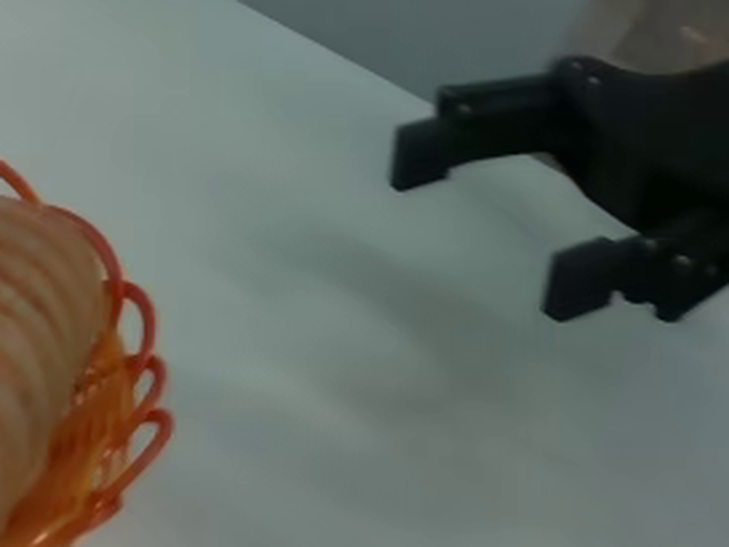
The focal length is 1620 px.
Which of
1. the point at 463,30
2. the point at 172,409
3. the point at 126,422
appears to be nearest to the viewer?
the point at 126,422

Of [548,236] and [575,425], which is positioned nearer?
[575,425]

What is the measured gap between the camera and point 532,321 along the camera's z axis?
0.63 metres

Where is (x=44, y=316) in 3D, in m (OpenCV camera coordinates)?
(-0.066, 0.009, 0.331)

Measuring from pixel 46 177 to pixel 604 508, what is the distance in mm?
210

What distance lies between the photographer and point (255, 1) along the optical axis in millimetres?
858

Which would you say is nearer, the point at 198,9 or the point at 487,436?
the point at 487,436

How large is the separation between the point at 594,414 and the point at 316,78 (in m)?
0.27

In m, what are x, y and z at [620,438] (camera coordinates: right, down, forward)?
(0.086, 0.056, 0.564)

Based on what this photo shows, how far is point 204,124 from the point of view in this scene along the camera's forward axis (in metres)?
0.65

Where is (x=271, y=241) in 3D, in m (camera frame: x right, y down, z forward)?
(-0.033, -0.011, 0.577)

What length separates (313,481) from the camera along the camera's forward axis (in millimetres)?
443

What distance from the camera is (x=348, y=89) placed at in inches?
30.81

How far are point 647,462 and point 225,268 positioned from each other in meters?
0.16

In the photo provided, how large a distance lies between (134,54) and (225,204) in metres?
0.13

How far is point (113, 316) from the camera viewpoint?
37.9 centimetres

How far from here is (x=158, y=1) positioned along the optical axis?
30.42 inches

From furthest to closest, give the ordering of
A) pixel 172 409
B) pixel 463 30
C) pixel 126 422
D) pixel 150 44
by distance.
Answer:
pixel 463 30 > pixel 150 44 > pixel 172 409 > pixel 126 422

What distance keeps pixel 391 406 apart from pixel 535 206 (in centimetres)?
26.7

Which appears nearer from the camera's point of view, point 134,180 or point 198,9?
point 134,180

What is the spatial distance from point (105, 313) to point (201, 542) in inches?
2.49

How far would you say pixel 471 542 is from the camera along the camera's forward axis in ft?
1.49

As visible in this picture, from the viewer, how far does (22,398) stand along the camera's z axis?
0.31 meters
